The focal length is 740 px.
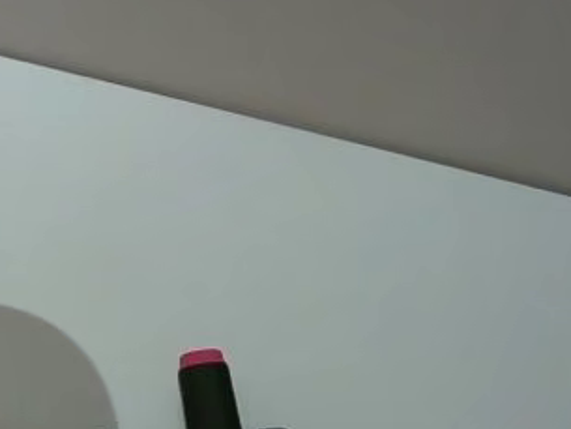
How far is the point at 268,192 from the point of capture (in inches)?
10.17

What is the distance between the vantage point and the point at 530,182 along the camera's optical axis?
282mm

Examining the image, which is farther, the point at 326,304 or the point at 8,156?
the point at 8,156

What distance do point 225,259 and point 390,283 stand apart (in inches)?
2.06

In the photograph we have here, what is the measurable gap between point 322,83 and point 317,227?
58 mm

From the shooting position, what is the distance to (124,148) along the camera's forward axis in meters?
0.269

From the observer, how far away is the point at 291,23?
26.2 cm

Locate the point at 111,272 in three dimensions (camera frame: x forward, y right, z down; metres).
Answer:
(0.233, -0.056, 0.019)

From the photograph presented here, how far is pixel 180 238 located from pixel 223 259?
1.7 centimetres

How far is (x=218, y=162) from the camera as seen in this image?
10.50 inches

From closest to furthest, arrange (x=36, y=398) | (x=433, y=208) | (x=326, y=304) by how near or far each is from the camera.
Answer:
(x=36, y=398)
(x=326, y=304)
(x=433, y=208)

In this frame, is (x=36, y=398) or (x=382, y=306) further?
(x=382, y=306)

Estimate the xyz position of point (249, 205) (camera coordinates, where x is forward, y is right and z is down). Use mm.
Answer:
(254, -13, -3)

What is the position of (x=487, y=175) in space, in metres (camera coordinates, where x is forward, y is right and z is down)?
(0.285, 0.073, -0.014)

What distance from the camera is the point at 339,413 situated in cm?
21.1

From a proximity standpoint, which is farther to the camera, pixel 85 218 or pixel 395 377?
pixel 85 218

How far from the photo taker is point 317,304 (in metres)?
0.232

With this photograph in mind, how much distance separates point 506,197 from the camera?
0.268 m

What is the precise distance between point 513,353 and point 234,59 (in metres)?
0.140

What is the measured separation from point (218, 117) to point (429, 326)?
111 mm

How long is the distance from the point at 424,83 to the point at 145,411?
0.479 ft

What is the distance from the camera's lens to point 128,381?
0.684 ft

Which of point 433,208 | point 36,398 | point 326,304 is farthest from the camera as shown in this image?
point 433,208
